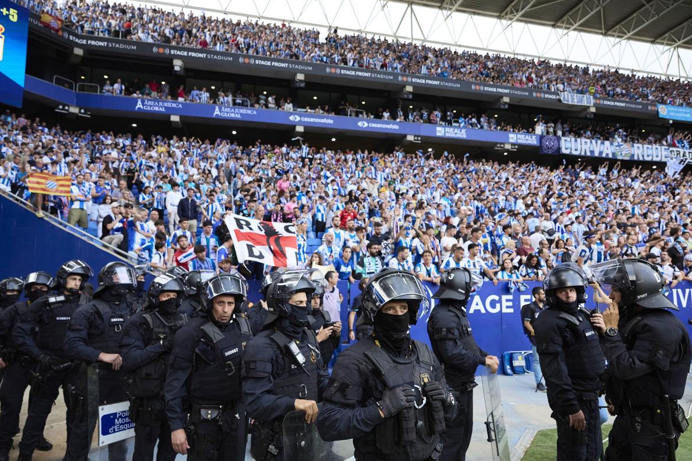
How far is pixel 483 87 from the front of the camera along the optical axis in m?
33.7

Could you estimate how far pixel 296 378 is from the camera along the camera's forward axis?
360cm

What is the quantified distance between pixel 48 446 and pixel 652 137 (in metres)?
43.7

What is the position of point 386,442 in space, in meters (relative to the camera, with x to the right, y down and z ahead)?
(0.21, 1.10, 2.58)

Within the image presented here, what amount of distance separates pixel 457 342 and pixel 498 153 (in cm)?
3336

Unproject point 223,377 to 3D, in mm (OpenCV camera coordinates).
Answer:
(-951, 1139, 3870)

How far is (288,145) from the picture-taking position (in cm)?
3173

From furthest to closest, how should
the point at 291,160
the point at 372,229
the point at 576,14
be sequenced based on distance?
the point at 576,14 > the point at 291,160 > the point at 372,229

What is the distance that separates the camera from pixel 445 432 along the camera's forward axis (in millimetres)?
4380

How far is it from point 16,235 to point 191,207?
4.07 metres

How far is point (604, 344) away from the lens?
12.8 ft

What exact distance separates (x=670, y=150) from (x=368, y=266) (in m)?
34.8

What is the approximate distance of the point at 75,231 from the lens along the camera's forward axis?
38.6 feet

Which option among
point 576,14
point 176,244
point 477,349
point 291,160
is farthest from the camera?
point 576,14

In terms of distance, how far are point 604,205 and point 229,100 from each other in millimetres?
20496

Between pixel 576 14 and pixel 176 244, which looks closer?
pixel 176 244

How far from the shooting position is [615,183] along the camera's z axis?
27.7 metres

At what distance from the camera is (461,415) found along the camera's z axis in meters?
4.56

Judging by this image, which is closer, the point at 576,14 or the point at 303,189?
the point at 303,189

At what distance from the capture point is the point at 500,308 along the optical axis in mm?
9874

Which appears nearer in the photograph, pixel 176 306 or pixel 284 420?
pixel 284 420

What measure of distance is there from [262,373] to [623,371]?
2535 millimetres

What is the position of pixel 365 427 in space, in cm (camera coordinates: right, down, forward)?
(10, 99, 250)
